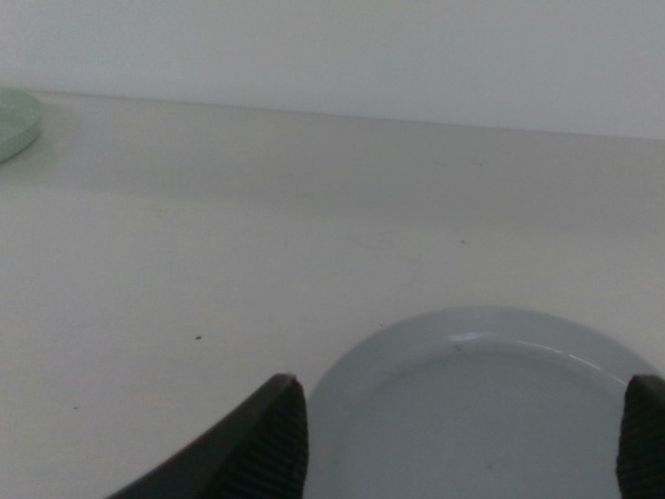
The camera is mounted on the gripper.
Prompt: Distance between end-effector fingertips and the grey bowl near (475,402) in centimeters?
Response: 19.5

